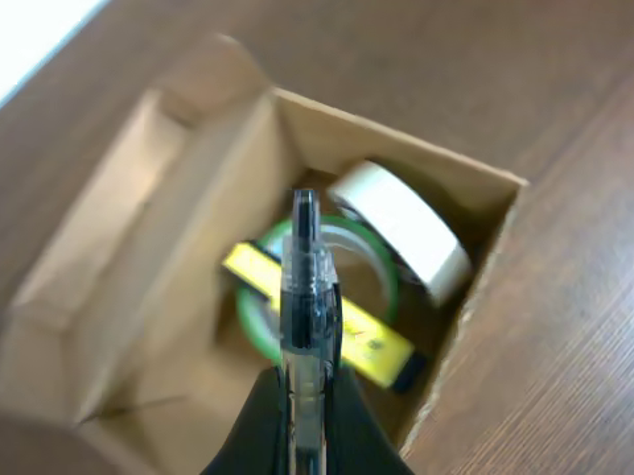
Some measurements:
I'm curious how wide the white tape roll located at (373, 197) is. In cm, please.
My estimate is 2.7 centimeters.
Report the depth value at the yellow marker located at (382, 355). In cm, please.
About 22.1 centimeters.
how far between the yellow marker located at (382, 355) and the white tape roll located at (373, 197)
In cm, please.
It comes to 8.1 centimeters.
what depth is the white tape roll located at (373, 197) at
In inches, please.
The camera is 8.5 inches from the white tape roll located at (373, 197).
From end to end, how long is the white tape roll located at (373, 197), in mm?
around 83 millimeters
